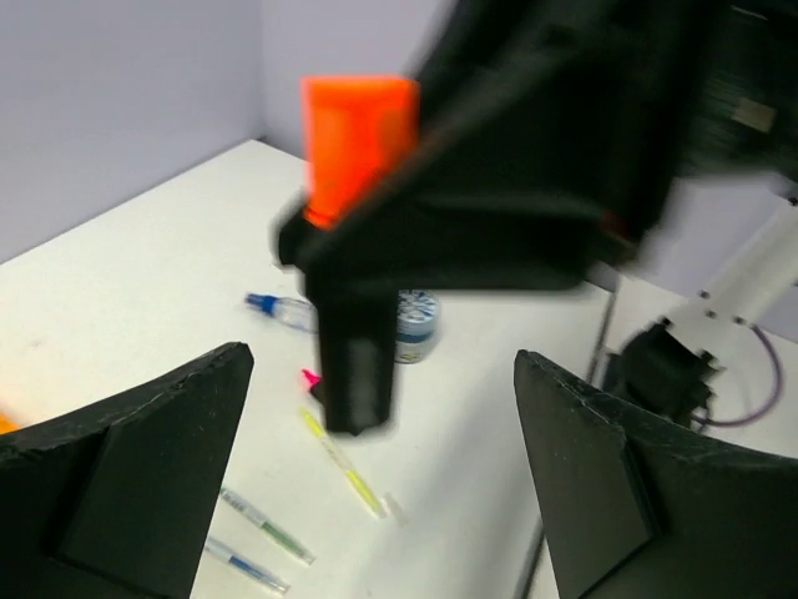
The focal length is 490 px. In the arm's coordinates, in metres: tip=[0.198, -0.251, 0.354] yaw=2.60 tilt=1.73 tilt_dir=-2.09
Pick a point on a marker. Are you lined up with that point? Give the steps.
Marker: pixel (215, 548)
Spot straight below the gripper: (379, 358)
Error right in the picture ~ -0.103 m
Error up in the picture ~ 0.070 m (measured in the arm's xy plane; from this camera angle, the point appears below the landing spot)
Picture right, in the arm's axes = (cos(yaw), sin(yaw)) = (cos(2.60), sin(2.60)) = (-0.857, 0.516)
Picture up, in the arm's axes = (-sin(yaw), cos(yaw)) = (-0.516, -0.857)
Move = error right * picture right + error up * picture up = -0.103 * (-0.857, 0.516) + 0.070 * (-0.516, -0.857) = (0.052, -0.113) m
Target = tip + move = (0.198, -0.251) + (0.052, -0.113) = (0.250, -0.364) m
Distance to move = sqrt(0.052**2 + (-0.113)**2) = 0.124 m
Lined up (within 0.02 m)? 0.124 >= 0.02, so no
